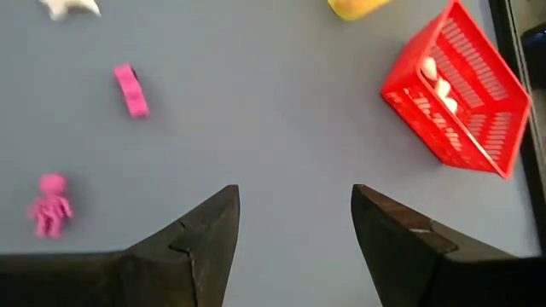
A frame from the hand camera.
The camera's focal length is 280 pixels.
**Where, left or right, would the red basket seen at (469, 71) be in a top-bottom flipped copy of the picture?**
right

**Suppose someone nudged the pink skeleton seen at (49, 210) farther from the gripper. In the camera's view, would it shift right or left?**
left

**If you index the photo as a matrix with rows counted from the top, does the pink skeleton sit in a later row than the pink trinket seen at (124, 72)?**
yes

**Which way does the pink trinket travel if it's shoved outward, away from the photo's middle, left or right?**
left

